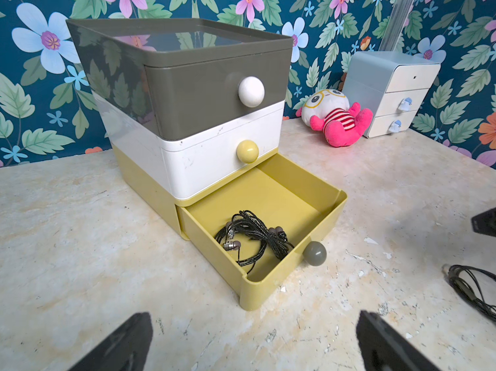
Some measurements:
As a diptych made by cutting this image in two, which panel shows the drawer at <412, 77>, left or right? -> right
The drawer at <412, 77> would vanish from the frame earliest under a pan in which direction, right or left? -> left
